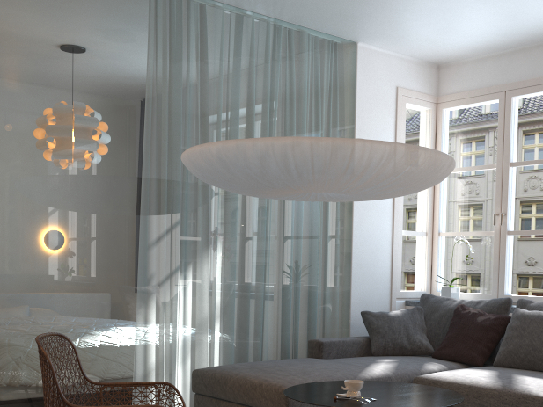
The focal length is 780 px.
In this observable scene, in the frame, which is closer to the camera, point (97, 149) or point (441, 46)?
point (97, 149)

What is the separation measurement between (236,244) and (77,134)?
1.28 metres

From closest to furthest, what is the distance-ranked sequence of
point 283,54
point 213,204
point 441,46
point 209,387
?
point 209,387, point 213,204, point 283,54, point 441,46

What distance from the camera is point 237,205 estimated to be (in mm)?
5370

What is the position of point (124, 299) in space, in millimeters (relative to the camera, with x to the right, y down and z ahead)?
(-902, 590, 4811)

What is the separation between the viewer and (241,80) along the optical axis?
5.45 meters

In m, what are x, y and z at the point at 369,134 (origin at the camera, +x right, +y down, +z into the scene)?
(0.77, -0.54, 6.19)

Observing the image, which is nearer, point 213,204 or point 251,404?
point 251,404

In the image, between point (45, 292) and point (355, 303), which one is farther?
point (355, 303)

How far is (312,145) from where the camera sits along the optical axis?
357cm

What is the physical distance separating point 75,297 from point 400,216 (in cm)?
285

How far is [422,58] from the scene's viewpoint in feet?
21.4

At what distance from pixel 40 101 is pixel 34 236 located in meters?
0.76

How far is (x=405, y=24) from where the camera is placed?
566cm

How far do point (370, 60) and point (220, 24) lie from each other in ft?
4.60

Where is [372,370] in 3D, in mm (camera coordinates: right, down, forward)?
(620, 1021, 4674)

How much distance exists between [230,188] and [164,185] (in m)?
0.92

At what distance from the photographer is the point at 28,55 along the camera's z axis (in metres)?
4.56

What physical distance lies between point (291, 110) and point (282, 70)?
0.28m

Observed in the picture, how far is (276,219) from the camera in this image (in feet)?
18.3

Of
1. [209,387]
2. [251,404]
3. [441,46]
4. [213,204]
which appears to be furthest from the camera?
[441,46]

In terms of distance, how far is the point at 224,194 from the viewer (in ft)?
17.4

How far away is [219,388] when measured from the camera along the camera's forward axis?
458 centimetres
